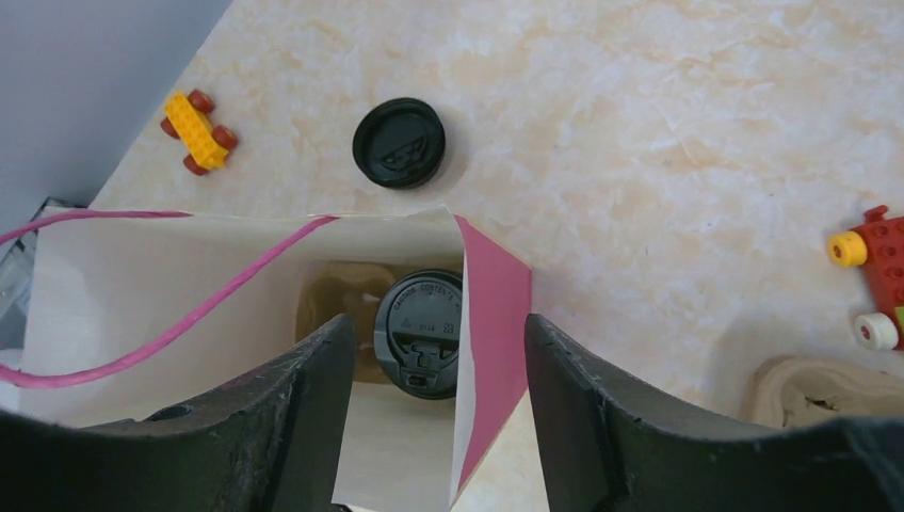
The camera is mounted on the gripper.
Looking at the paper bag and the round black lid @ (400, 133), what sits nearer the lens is the paper bag.
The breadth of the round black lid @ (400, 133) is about 3.7 inches.
